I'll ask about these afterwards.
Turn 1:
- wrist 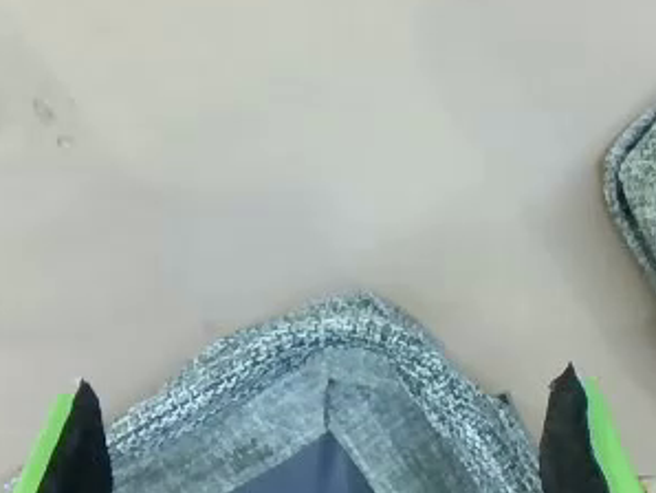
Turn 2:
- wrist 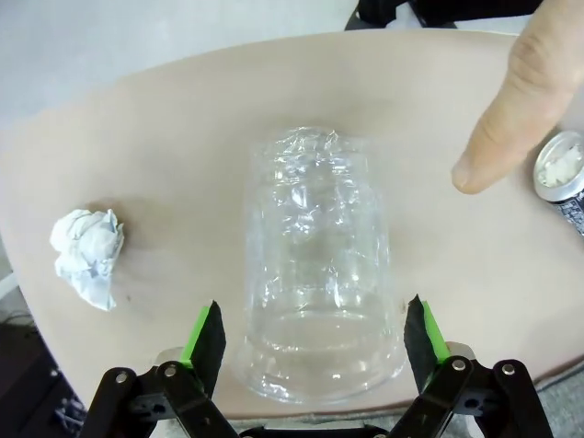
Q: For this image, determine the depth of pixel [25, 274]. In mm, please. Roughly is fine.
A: 220 millimetres
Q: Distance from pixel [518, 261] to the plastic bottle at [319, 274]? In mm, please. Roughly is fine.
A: 139 millimetres
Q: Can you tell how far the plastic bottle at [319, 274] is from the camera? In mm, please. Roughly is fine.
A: 195 millimetres
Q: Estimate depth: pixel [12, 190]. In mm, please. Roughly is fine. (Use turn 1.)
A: 254 millimetres
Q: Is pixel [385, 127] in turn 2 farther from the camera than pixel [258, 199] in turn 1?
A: no
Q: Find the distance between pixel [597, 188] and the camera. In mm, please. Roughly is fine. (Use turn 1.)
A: 236 millimetres
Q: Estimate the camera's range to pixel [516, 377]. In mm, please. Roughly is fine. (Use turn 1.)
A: 236 millimetres
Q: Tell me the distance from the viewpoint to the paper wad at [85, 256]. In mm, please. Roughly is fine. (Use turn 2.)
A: 163 millimetres
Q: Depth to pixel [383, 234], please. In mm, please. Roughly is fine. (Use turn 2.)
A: 191 millimetres
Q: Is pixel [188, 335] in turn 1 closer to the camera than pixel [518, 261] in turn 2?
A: no
